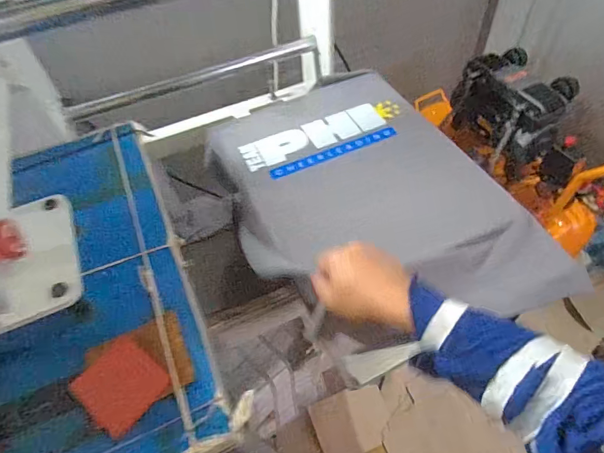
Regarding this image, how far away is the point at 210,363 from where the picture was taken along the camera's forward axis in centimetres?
50.6

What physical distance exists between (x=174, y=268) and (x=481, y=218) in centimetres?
54.6

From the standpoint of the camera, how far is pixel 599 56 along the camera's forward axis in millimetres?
1402

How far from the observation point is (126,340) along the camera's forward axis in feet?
1.635

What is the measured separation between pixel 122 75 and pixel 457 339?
92.2 centimetres

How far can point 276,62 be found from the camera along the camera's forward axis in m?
1.073

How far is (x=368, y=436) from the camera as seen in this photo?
4.335ft

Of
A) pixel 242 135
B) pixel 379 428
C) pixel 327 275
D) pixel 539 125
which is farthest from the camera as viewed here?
pixel 379 428

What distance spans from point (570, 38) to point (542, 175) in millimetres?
678

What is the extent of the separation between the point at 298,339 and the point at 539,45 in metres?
1.322

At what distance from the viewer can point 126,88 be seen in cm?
96.2

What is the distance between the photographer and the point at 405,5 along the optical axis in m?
1.516

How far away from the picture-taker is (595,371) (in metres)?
0.297

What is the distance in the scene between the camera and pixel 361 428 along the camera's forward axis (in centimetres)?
132.8

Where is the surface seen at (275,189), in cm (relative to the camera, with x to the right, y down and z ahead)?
(-4.9, -6.7, 74.0)

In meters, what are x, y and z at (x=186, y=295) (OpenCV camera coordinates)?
(-0.161, 0.096, 0.575)

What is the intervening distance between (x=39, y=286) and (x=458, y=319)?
1.530 feet

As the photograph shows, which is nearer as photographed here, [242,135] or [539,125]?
[242,135]

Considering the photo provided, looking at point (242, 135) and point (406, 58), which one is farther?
point (406, 58)

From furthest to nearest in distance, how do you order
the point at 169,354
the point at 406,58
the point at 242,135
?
the point at 406,58
the point at 242,135
the point at 169,354

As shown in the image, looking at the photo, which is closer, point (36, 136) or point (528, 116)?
point (36, 136)

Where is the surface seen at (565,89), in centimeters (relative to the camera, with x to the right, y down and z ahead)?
(67.1, -34.7, 100.7)

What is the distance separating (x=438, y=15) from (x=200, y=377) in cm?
154.4
